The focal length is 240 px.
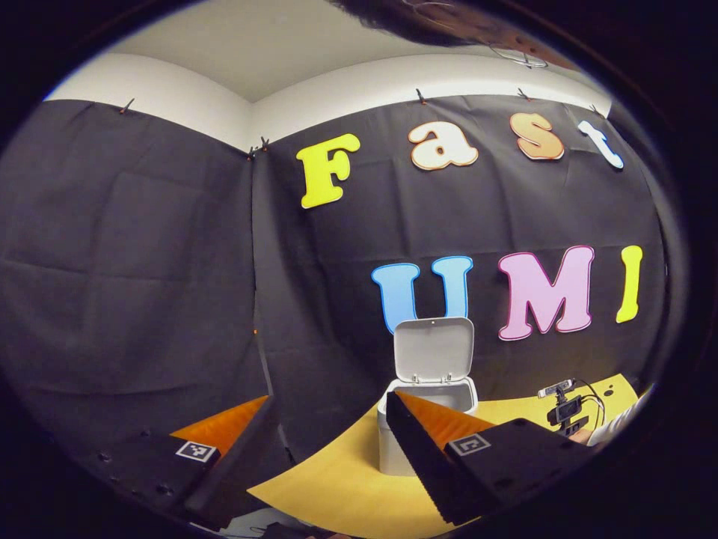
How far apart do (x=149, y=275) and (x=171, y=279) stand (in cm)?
7.6

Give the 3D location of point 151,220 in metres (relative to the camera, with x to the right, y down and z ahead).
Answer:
(-0.606, -0.175, 0.498)

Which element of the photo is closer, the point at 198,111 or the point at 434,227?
the point at 434,227

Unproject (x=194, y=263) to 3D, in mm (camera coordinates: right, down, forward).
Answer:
(-525, -27, 641)

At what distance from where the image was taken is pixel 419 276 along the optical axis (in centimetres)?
75.4

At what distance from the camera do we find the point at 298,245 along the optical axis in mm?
910

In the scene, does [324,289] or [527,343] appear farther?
[324,289]

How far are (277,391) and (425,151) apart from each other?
3.954ft

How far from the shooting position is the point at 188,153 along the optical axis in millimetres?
628

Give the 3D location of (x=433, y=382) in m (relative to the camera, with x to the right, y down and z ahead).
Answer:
(0.204, 0.328, 0.542)

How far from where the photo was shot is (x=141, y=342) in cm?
41.0

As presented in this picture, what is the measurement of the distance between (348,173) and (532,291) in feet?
2.581

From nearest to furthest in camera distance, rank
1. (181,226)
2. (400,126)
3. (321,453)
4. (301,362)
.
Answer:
(321,453)
(181,226)
(400,126)
(301,362)

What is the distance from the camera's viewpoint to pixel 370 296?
822mm

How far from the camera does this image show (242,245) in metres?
0.865

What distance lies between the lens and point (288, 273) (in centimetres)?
91.4

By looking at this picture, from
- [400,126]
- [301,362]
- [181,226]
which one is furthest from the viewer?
[301,362]

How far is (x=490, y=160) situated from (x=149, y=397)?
133.7 cm

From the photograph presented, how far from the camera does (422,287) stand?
2.471 ft

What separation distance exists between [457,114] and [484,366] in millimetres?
1039

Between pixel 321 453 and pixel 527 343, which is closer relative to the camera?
pixel 321 453

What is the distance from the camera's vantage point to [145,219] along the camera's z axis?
47.9cm

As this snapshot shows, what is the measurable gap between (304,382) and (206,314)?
520mm
